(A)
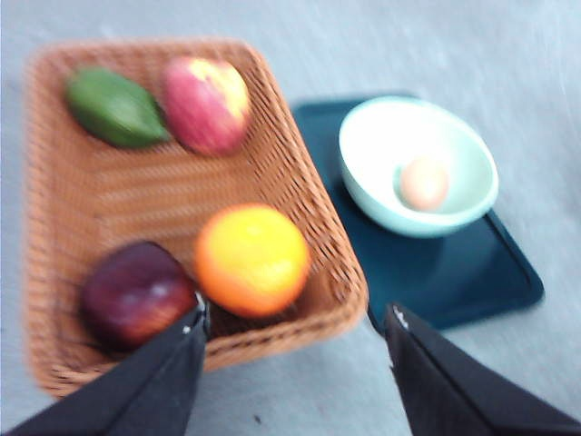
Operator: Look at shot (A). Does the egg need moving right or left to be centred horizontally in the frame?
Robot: Left
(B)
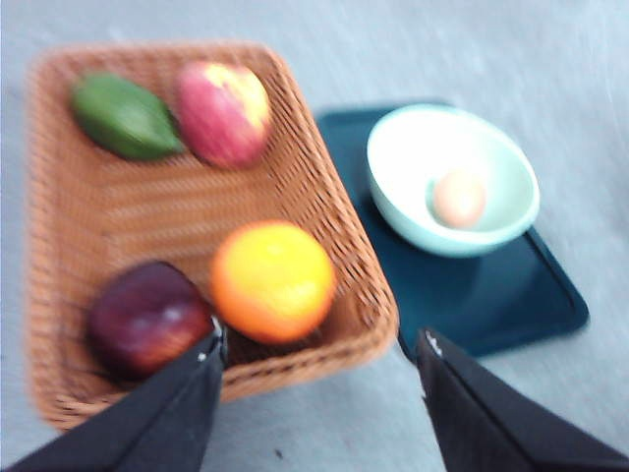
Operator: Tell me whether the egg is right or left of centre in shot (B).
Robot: Right
